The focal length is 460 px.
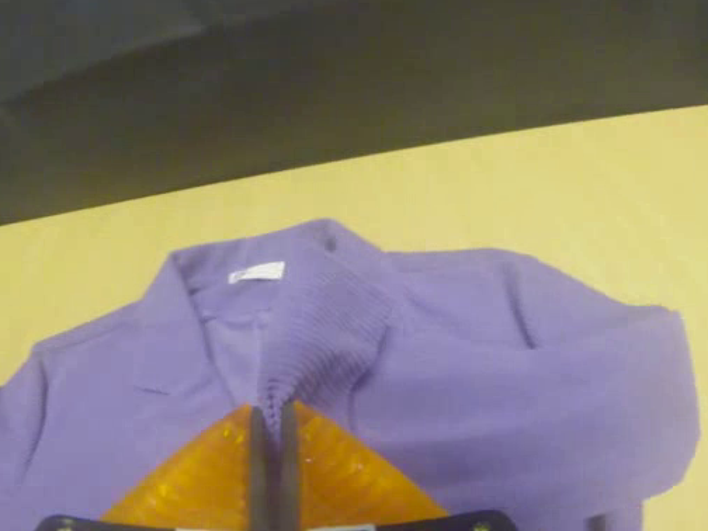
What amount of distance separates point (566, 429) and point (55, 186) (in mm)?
562

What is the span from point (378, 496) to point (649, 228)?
1.059ft

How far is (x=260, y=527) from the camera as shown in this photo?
3.17 inches

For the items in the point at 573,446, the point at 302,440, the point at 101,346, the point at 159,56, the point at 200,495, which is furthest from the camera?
the point at 159,56

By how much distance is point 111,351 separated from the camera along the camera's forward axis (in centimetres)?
26.6

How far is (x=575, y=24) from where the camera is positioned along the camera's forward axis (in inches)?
14.17

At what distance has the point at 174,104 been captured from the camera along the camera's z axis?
0.396m

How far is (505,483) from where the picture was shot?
0.584 feet

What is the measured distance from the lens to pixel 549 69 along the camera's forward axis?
0.403 m

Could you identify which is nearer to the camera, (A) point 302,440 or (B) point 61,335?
(A) point 302,440

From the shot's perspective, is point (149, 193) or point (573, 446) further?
point (149, 193)

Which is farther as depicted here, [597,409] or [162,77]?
[162,77]

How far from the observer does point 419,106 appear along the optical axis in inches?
16.94

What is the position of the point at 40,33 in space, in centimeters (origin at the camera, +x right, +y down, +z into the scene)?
(-30.2, -25.7, 30.5)

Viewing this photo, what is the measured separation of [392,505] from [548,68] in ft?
1.537

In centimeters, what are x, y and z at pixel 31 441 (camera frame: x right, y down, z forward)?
(-19.3, 13.7, 21.1)

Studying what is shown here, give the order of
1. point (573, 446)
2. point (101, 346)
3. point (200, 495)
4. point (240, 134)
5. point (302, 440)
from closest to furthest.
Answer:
point (200, 495) < point (302, 440) < point (573, 446) < point (101, 346) < point (240, 134)

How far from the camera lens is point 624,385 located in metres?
0.204

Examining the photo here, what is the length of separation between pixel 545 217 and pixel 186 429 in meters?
0.301

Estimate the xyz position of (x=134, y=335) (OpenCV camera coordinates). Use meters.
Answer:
(-0.145, 0.057, 0.273)

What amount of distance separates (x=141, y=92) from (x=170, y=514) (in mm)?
432

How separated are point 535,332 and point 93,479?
0.261 meters

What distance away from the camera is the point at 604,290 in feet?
0.897
